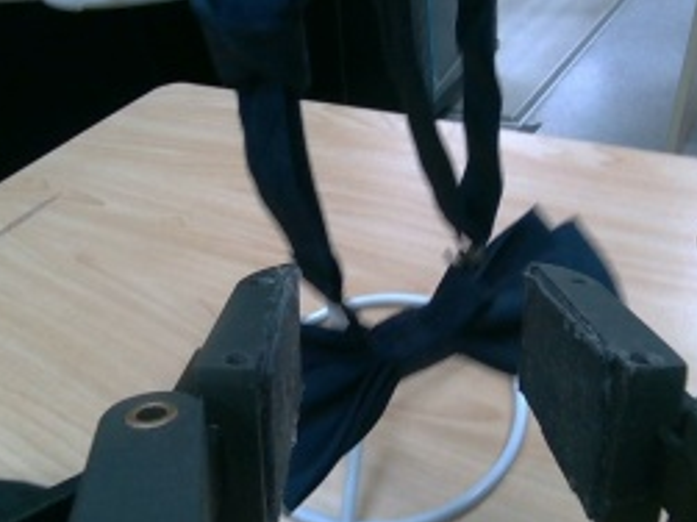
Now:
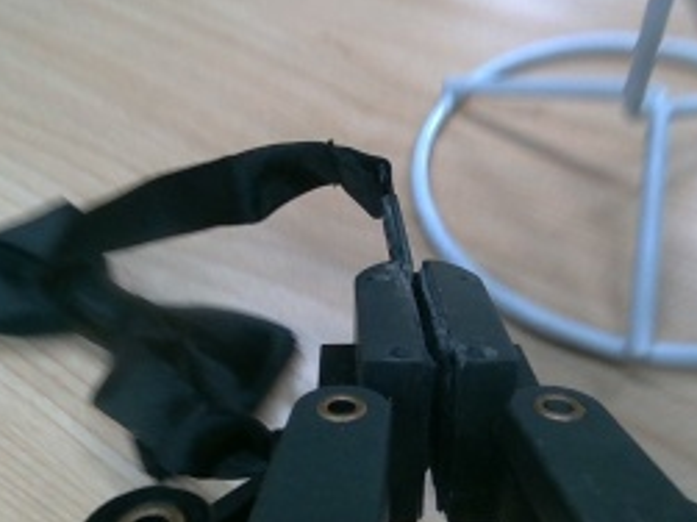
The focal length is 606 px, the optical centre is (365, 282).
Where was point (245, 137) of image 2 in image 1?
[137, 385]
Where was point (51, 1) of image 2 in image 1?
[17, 279]
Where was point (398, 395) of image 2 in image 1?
on the gripper
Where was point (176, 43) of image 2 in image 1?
[99, 311]
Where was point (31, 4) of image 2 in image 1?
[3, 282]
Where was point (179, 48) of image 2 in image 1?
[101, 315]
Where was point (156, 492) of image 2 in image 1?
on the gripper
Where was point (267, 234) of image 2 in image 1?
hidden
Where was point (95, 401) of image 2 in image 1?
out of view
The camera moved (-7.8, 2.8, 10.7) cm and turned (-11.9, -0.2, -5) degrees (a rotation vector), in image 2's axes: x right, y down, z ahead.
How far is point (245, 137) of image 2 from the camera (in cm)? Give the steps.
In image 1: (137, 385)
Lens distortion: small
Without the rotation = (137, 385) rotated by (11.9, 0.2, 5) degrees = (139, 238)
Disparity in x = 139 - 245 = -106 px
Pixels from centre = 139 - 365 = -226 px
Depth = (focal length × move right - pixels from centre × move ahead) / disparity = (606 × (-7.8) - (-226) × 10.7) / (-106) = (-4726.8 - (-2418.2)) / (-106) = -2308.6 / (-106) = 21.8 cm
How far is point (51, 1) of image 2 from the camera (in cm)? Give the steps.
In image 1: (17, 279)
Lens distortion: small
Without the rotation = (17, 279) rotated by (11.9, 0.2, 5) degrees = (17, 120)
Disparity in y = 120 - 1 = 119 px
Pixels from centre = 120 - 282 = -162 px
Depth = (focal length × move down - pixels from centre × move ahead) / disparity = (606 × 2.8 - (-162) × 10.7) / 119 = (1696.8 - (-1733.4)) / 119 = 3430.2 / 119 = 28.8 cm
